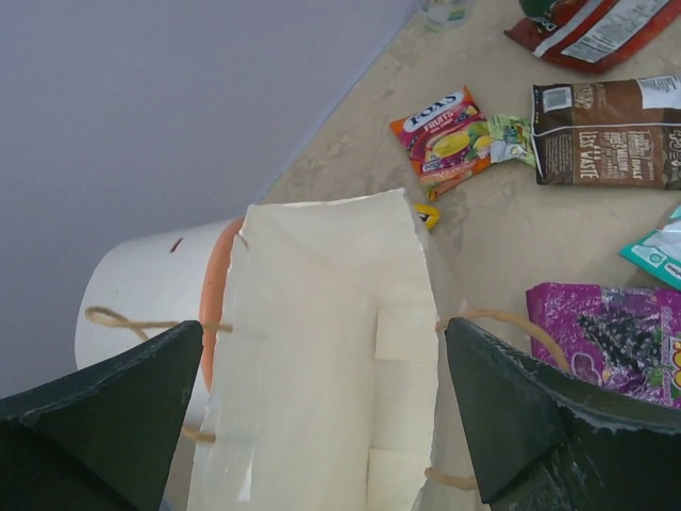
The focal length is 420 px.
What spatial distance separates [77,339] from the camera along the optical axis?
0.418 m

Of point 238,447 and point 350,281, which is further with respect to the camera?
point 350,281

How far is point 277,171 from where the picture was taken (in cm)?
73.1

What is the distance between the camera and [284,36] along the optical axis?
61.4cm

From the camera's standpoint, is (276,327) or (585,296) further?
(585,296)

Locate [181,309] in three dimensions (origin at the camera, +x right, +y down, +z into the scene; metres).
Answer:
(-0.149, 0.045, 0.374)

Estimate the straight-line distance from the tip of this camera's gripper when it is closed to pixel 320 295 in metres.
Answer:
0.267

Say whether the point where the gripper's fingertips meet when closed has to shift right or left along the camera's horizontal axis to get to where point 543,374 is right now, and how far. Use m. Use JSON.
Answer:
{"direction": "right", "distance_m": 0.053}

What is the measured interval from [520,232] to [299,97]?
16.28 inches

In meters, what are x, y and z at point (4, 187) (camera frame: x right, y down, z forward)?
(-0.387, -0.081, 0.465)

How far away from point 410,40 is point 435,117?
0.219 m

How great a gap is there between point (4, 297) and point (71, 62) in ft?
1.002

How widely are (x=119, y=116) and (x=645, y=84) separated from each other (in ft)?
2.196

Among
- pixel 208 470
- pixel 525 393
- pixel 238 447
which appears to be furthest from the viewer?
pixel 238 447

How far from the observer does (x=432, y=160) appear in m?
0.596

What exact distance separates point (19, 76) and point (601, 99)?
68.0 centimetres

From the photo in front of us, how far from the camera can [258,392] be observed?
316mm

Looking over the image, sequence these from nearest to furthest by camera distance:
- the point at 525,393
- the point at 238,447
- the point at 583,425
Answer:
the point at 583,425
the point at 525,393
the point at 238,447

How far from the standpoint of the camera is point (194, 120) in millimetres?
583

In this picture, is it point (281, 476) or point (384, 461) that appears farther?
point (384, 461)

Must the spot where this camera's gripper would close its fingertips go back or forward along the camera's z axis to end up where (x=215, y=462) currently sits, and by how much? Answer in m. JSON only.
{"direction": "forward", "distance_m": 0.117}

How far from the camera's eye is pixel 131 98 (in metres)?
0.511

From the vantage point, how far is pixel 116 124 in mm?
514

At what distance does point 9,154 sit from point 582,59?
738 millimetres

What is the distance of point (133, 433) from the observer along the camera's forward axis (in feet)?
0.326

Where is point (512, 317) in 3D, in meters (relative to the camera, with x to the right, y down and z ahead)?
(0.201, 0.071, 0.497)

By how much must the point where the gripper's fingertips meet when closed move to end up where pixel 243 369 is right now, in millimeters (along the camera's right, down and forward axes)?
(-68, 57, 158)
